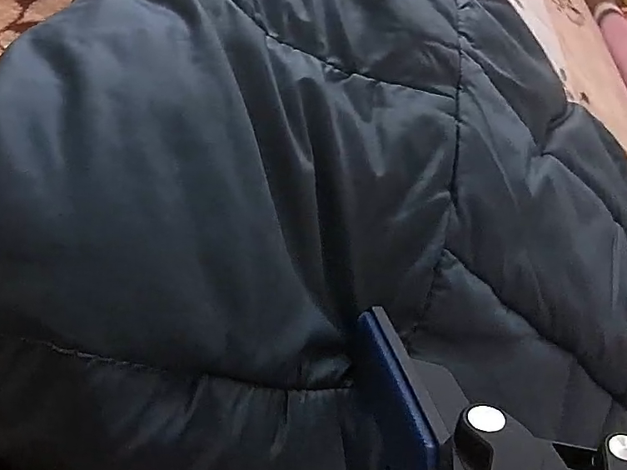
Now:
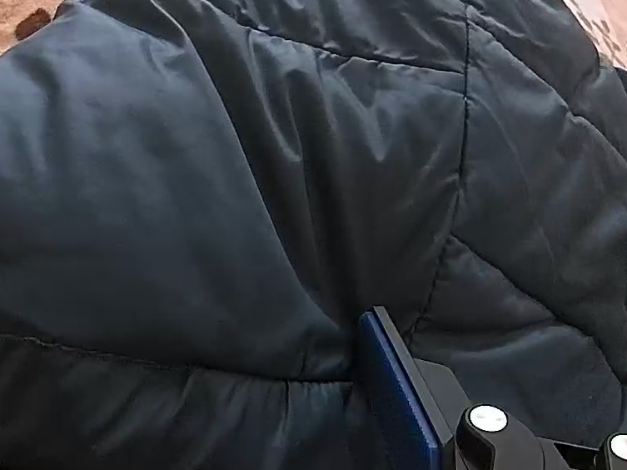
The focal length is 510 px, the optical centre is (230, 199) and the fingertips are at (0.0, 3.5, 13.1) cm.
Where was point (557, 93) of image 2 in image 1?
[530, 132]
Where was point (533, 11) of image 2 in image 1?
[514, 52]
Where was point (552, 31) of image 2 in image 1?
[530, 73]
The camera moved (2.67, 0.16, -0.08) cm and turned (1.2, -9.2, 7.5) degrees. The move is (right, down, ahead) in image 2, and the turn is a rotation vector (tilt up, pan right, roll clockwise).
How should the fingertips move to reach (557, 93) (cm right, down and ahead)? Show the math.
Same point in image 1: (530, 132)
Lens distortion: too large to triangulate
Estimated depth ≈ 17.3 cm
Right of the camera ≈ 13.3 cm
Down from the camera ≈ -4.3 cm
Offset = (right, down, depth) - fingertips = (13.3, -4.3, 17.3) - (0.0, 3.5, 13.1) = (13.3, -7.8, 4.2) cm
If I closed now, would that point be between the fingertips? no
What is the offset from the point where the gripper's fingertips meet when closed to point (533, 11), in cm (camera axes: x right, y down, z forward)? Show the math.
Same point in image 1: (514, 52)
Lens distortion: too large to triangulate
Estimated depth ≈ 19.1 cm
Right of the camera ≈ 13.8 cm
Down from the camera ≈ -8.6 cm
Offset = (right, down, depth) - fingertips = (13.8, -8.6, 19.1) - (0.0, 3.5, 13.1) = (13.8, -12.1, 6.0) cm
If I closed now, would that point be between the fingertips? no
